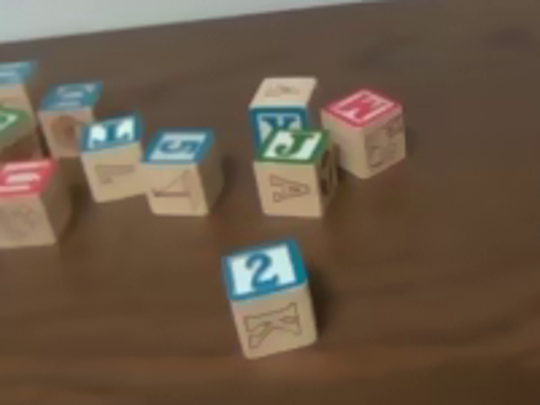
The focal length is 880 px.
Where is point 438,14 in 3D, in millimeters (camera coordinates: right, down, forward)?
(114, -126, 572)

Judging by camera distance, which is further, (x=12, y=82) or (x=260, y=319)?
(x=12, y=82)

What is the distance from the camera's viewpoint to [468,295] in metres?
0.352

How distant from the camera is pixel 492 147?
1.427 feet

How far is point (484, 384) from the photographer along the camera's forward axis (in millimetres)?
314

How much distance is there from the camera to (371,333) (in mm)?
345

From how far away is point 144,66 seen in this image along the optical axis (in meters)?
0.577

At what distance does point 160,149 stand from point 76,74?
0.182 metres

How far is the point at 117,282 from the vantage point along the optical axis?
398 millimetres

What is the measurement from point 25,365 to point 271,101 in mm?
173

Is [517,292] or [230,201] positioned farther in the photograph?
[230,201]

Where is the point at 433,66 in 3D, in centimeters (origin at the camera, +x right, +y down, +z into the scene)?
(9.9, -8.2, 51.6)

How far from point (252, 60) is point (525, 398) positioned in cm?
31.6

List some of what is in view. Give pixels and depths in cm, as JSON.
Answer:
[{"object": "lone blue block", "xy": [268, 301], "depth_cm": 33.0}]

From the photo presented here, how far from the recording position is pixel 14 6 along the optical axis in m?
0.632

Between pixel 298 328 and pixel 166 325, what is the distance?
6.1 cm

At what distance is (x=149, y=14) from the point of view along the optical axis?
2.063ft

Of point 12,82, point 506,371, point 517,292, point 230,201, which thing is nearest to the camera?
point 506,371
